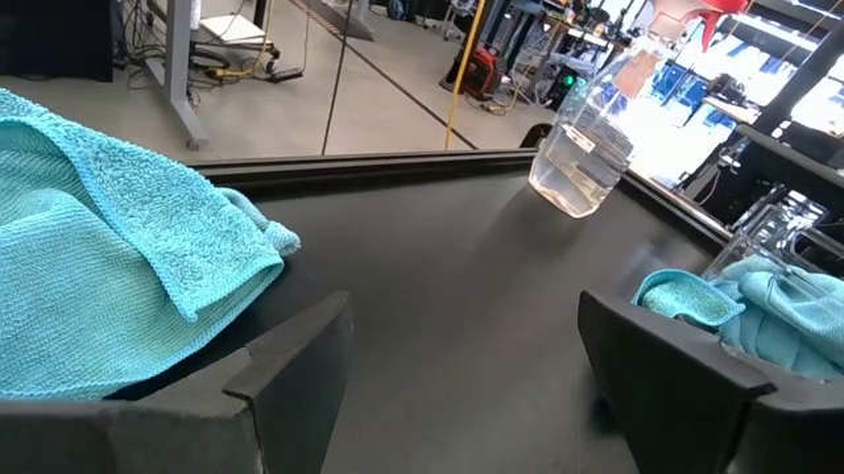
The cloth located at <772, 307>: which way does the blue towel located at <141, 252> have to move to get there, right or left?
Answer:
Right
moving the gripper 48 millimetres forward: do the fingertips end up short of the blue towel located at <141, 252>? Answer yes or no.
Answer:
Yes
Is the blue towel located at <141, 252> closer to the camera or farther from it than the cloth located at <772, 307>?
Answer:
Closer
